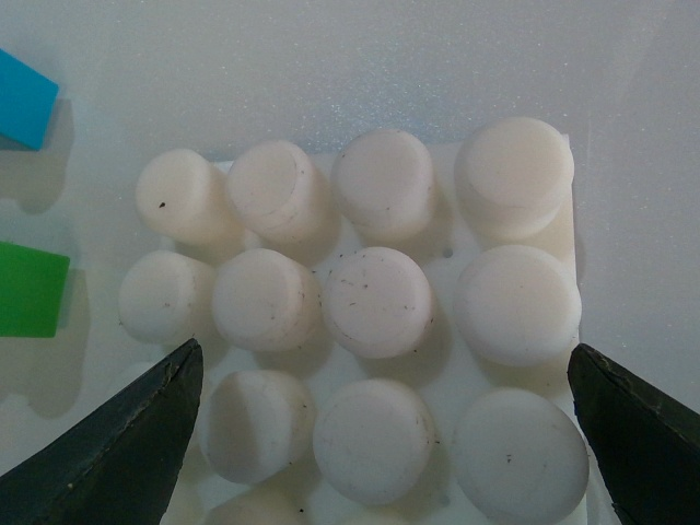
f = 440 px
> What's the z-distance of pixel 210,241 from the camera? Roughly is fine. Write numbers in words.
Thirteen centimetres
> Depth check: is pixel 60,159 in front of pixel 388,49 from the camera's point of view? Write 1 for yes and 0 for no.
0
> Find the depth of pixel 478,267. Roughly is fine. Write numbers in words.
Nine centimetres
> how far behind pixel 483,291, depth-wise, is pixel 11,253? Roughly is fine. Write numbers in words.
Six centimetres
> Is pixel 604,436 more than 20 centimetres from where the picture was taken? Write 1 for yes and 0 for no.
0
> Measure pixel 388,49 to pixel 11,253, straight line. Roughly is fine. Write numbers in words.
Fifteen centimetres
